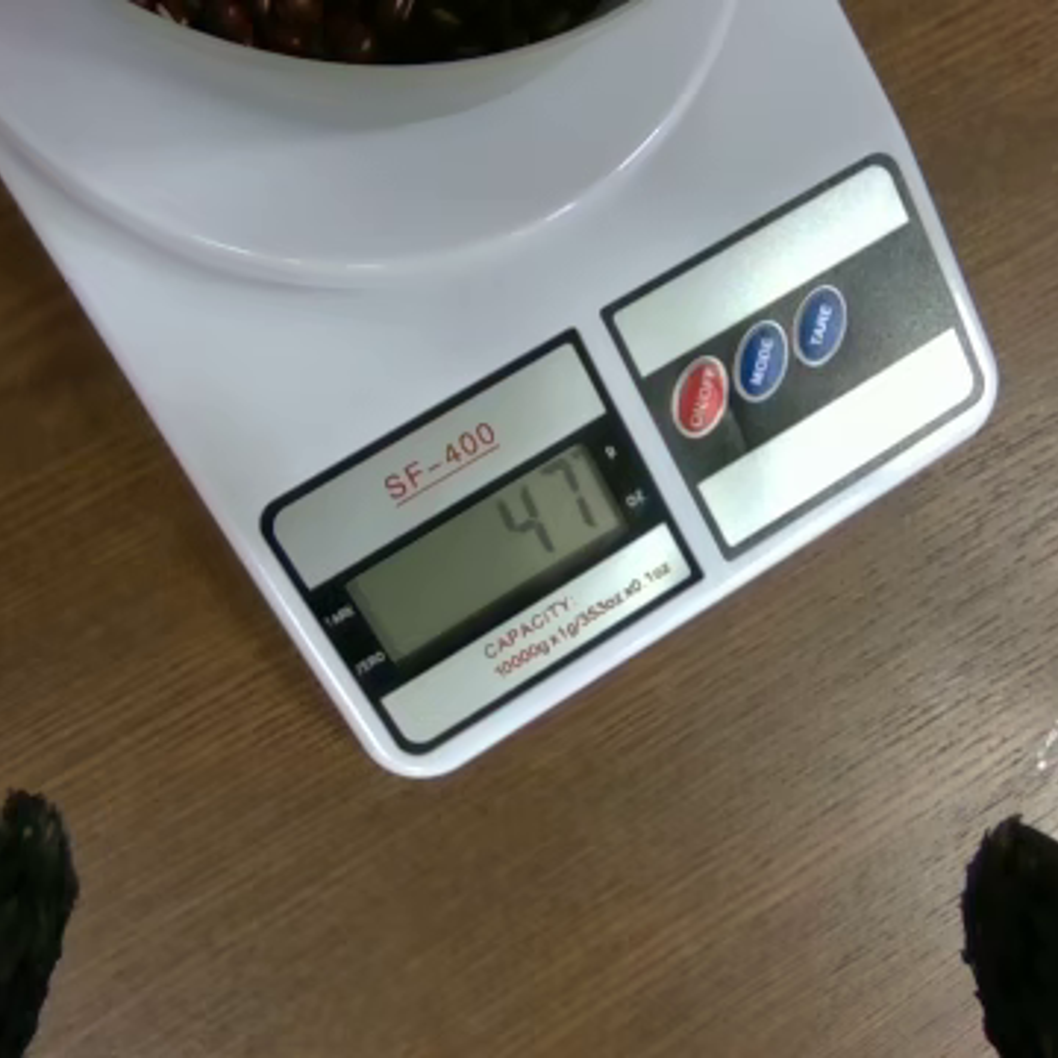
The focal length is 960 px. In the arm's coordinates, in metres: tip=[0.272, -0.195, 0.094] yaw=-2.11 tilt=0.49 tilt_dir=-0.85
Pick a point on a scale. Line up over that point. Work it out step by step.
Scale: at (480, 442)
Spot straight below the gripper: (459, 712)
Gap right in the picture ≈ 0.002 m
Gap up in the picture ≈ 0.050 m
Picture right, in the arm's axes = (cos(yaw), sin(yaw)) = (cos(-2.11), sin(-2.11)) = (-0.513, -0.858)
Picture up, in the arm's axes = (-sin(yaw), cos(yaw)) = (0.858, -0.513)
Move = gap right · picture right + gap up · picture up = 0.002 · (-0.513, -0.858) + 0.050 · (0.858, -0.513) = (0.042, -0.027) m
Goal = tip + move = (0.272, -0.195) + (0.042, -0.027) = (0.314, -0.222) m
Length of the move = √(0.042² + (-0.027)²) = 0.050 m
Lined up before the move (within 0.02 m)? 0.050 ≥ 0.02, so no
